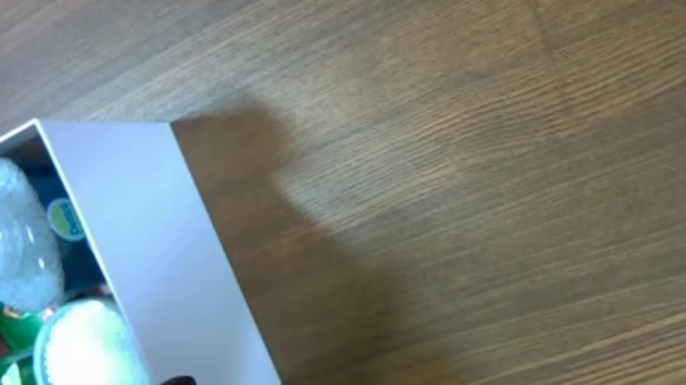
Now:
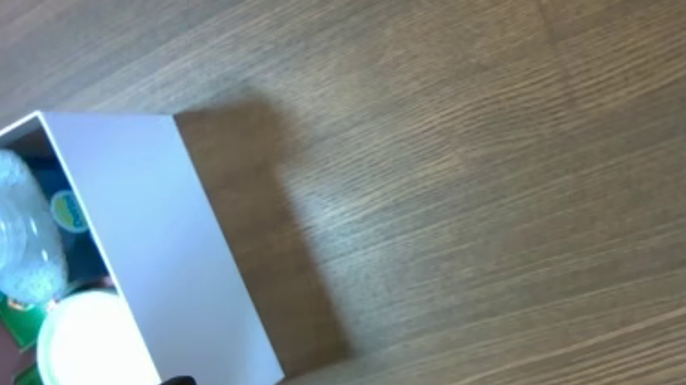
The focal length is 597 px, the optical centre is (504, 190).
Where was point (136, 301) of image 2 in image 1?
[133, 308]
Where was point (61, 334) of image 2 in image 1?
[57, 342]
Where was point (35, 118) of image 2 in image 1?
[33, 126]
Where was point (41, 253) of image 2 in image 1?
[37, 261]
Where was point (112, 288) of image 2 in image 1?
[110, 296]
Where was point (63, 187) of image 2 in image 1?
[60, 195]
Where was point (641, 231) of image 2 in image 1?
[637, 238]
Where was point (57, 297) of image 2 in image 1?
[54, 305]
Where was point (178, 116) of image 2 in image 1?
[175, 123]
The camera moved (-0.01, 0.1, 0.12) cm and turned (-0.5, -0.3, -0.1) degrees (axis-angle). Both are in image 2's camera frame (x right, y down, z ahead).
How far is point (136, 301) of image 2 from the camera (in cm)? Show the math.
Same point in image 1: (133, 308)
Lens distortion: small
Corrected for the turn = (133, 308) rotated by (0.5, 0.3, 0.1) degrees = (138, 302)
Shift in x = 138 - 136 = 2 px, too small to triangulate
Depth by eye ≈ 30.9 cm
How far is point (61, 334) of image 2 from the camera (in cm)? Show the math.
Same point in image 1: (57, 342)
Lens distortion: small
Corrected for the turn = (57, 342) rotated by (0.5, 0.3, 0.1) degrees = (63, 335)
Shift in x = 63 - 61 = 2 px, too small to triangulate
Depth by eye ≈ 32.0 cm
